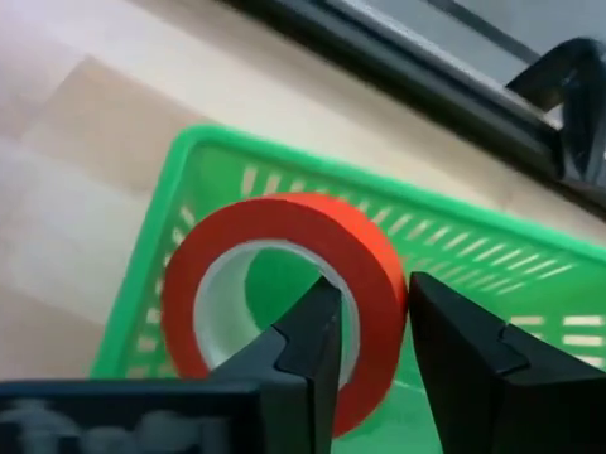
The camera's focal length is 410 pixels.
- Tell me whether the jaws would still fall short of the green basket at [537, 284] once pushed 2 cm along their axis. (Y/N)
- Y
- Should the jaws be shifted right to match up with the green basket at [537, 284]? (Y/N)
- Y
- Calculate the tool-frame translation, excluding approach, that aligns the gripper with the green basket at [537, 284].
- 6.3 cm right, 2.0 cm down
